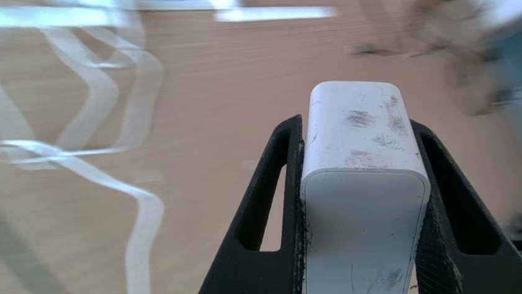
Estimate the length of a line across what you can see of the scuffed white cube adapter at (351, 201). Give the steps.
Real size ≈ 2.9 cm
Edge pixels: (303, 200), (426, 203)
Size in the image = √((426 - 303)² + (203 - 200)²) = 123 px
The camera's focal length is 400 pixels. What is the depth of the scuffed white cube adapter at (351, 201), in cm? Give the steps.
Depth = focal length × real size / size in the image = 400 × 2.9 / 123 = 9.4 cm
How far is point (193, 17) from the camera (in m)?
0.427
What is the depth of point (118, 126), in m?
0.345
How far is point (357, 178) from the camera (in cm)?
9.1
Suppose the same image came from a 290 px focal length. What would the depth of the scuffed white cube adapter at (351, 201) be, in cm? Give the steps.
Depth = focal length × real size / size in the image = 290 × 2.9 / 123 = 6.8 cm
